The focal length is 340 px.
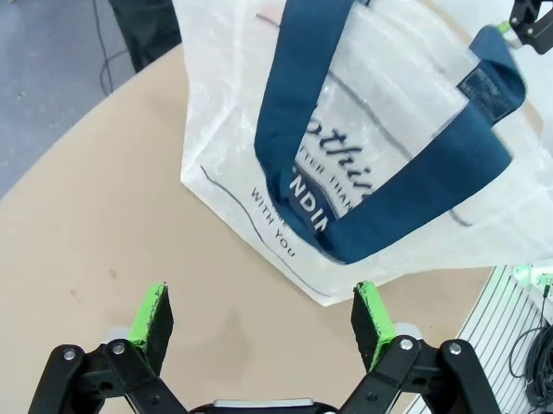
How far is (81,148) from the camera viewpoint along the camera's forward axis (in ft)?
1.322

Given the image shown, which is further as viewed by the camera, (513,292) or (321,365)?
(513,292)

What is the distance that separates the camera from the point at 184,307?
0.373 m

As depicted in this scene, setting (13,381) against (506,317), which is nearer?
(13,381)

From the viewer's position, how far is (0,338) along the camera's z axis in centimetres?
29.7

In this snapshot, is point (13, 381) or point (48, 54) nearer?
point (13, 381)

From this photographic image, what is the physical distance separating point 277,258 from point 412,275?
0.690ft

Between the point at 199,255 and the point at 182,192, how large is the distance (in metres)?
0.084

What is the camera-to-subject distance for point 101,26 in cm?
150.8

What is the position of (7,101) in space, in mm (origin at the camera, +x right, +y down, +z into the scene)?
(-1330, -538, 1239)

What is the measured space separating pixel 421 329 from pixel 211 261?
310 mm

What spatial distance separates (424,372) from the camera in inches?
3.58

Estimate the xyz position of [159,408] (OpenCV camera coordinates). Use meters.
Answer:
(-0.029, 0.050, 0.070)

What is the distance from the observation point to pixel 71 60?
4.573 feet

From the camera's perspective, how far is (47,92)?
1305 mm

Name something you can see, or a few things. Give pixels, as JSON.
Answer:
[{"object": "bag", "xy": [252, 160]}]

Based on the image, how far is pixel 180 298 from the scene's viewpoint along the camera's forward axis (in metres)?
0.376

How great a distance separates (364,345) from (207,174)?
0.291 metres
